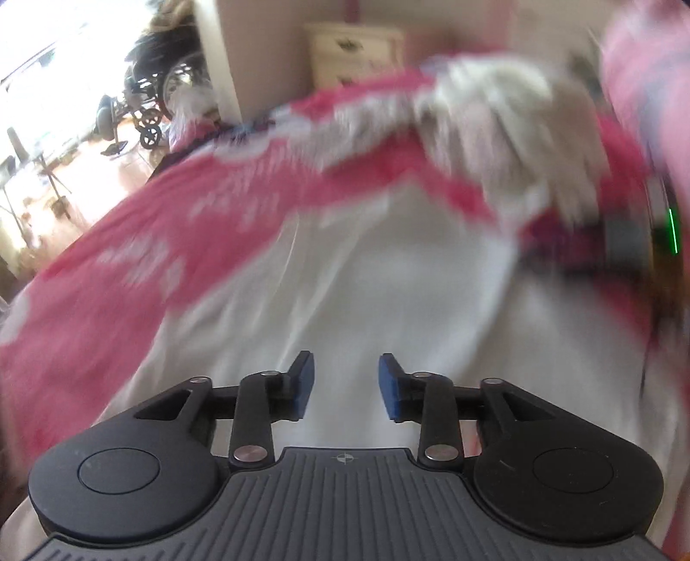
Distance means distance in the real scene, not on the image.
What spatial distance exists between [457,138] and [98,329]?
54.3 cm

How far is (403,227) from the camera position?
36.0 cm

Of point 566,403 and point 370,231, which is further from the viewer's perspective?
point 370,231

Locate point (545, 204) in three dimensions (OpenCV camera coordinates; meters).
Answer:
(0.258, -0.103, 0.357)

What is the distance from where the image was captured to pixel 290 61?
4.137 feet

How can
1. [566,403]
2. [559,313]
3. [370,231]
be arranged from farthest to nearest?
[370,231]
[559,313]
[566,403]

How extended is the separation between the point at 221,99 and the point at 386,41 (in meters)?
0.895

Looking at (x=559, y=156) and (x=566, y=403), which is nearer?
(x=566, y=403)

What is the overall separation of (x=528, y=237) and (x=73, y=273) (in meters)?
0.626

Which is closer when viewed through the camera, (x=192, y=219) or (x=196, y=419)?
(x=196, y=419)

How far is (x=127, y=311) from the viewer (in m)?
0.313

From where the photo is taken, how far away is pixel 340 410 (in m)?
0.239

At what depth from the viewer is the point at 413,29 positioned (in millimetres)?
965

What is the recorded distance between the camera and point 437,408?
80 millimetres

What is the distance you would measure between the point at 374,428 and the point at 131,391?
225mm

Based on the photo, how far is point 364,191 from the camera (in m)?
0.421

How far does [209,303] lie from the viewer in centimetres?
31.5

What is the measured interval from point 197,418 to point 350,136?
479 mm

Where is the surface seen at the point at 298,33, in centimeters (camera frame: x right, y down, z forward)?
(-23.1, -116.8, 116.9)

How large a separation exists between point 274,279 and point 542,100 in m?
0.441

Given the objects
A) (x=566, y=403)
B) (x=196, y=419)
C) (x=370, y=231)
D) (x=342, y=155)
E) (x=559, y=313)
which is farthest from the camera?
(x=342, y=155)

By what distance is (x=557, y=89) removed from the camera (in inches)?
13.11

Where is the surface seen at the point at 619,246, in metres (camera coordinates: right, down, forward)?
(0.267, -0.036, 0.233)
